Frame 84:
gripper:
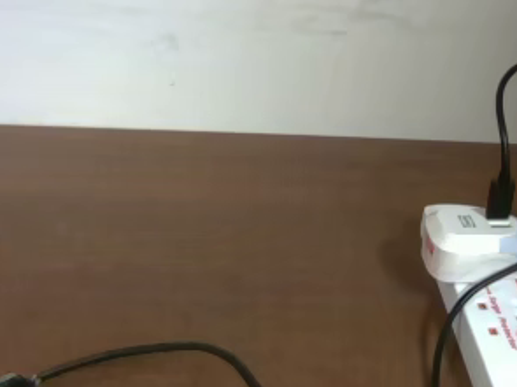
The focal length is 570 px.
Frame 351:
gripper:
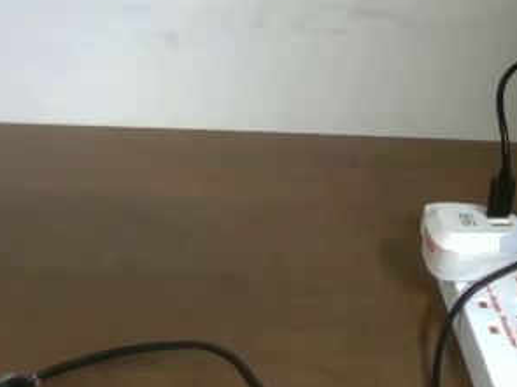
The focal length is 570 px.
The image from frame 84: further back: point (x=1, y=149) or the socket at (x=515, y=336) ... point (x=1, y=149)
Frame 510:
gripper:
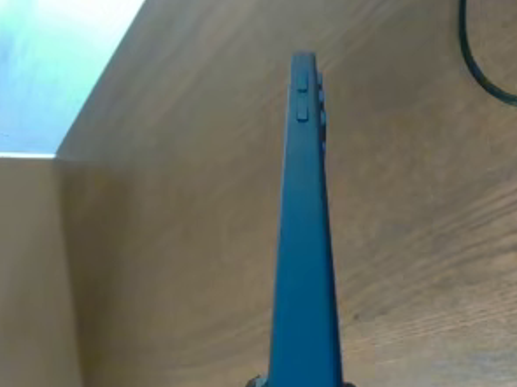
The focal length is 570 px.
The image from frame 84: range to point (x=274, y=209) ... 19 in
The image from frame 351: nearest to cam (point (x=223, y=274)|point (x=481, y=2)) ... point (x=223, y=274)
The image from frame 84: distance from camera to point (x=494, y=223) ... 14 in
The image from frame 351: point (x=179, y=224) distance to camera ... 18 in
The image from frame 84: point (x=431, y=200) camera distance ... 20 in
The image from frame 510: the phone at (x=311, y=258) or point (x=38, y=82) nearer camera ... the phone at (x=311, y=258)
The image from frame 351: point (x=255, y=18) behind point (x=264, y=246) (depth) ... 5 in
